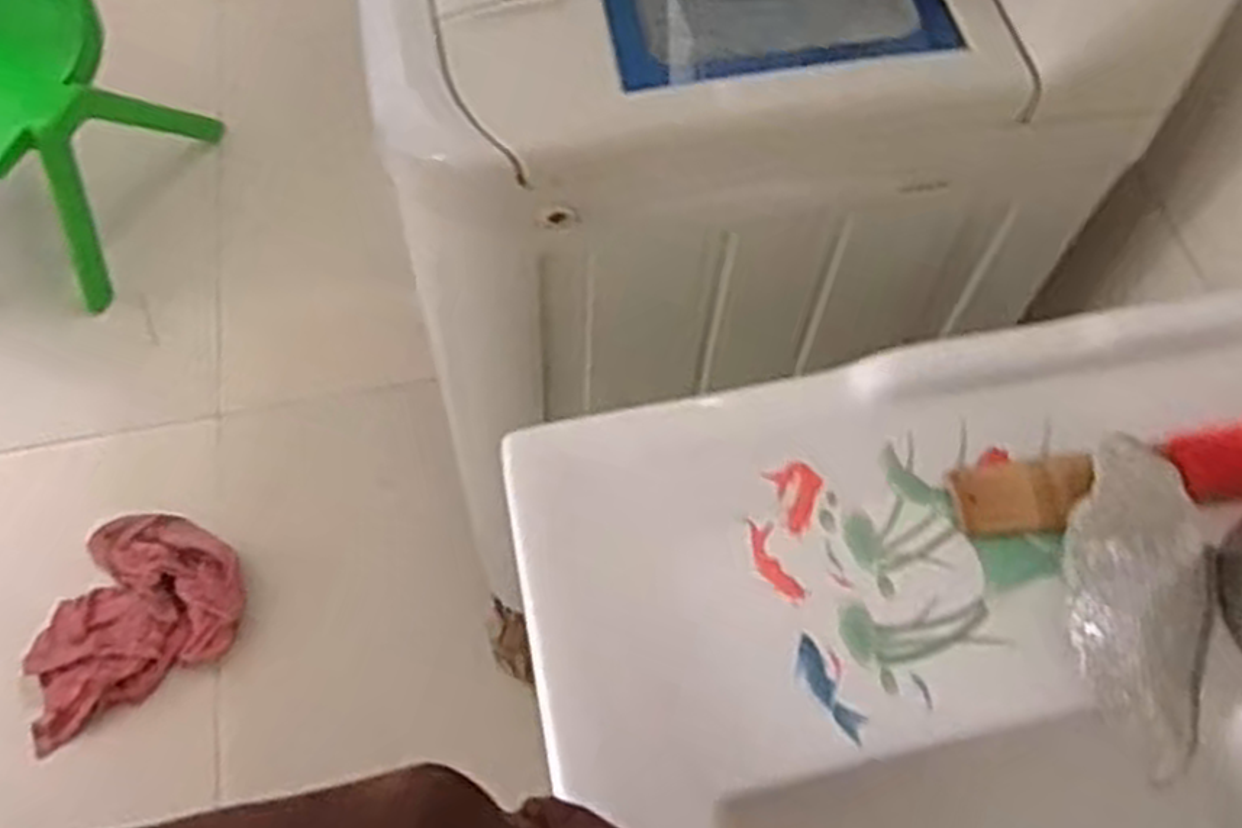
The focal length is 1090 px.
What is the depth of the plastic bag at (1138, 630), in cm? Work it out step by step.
Edge pixels: (1152, 446), (1152, 780)
Real size ≈ 15.6 cm
Apparent size = 780 - 446 = 334 px
Distance = focal length * real size / apparent size = 1090 * 15.6 / 334 = 50.9 cm
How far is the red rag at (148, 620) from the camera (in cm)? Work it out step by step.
Edge pixels: (23, 669), (237, 552)
Real size ≈ 28.2 cm
Apparent size = sqrt((237 - 23)^2 + (669 - 552)^2) = 244 px
Distance = focal length * real size / apparent size = 1090 * 28.2 / 244 = 126.0 cm
